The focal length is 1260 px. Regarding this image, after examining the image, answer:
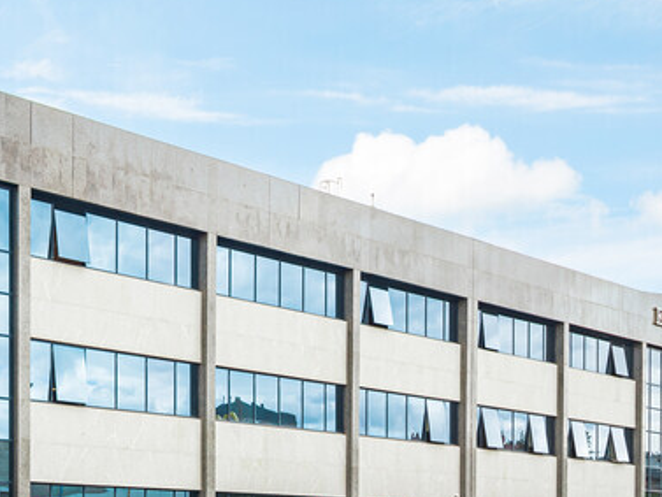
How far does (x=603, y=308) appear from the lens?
158 feet

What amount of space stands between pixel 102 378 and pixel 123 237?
3534 millimetres

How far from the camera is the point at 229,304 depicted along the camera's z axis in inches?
1308

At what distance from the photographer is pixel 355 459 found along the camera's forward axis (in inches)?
1426

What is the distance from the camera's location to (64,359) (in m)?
28.8

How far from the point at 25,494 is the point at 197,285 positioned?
7598mm

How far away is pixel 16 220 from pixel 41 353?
307 centimetres

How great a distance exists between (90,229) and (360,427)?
1116 centimetres

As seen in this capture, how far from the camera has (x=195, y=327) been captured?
32.1 metres

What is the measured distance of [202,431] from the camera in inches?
1251

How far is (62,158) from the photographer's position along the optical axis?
95.5ft

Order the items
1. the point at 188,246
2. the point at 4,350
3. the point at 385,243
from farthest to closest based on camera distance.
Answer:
the point at 385,243 → the point at 188,246 → the point at 4,350

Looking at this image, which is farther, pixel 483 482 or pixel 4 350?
pixel 483 482

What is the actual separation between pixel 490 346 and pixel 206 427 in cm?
1397

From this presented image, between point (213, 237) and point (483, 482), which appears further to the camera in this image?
point (483, 482)

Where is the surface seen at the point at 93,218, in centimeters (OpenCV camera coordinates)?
(-569, -71, 3008)

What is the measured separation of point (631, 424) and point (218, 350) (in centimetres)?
2275

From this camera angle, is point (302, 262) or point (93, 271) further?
point (302, 262)

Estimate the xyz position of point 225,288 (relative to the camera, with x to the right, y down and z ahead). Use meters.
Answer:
(-2.80, 1.07, 33.30)

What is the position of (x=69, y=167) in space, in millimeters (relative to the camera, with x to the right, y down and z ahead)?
(-6094, -1878, 29211)

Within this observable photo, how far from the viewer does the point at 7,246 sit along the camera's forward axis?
28001mm

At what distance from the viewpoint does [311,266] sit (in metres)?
36.2

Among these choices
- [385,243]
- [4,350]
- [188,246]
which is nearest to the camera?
[4,350]
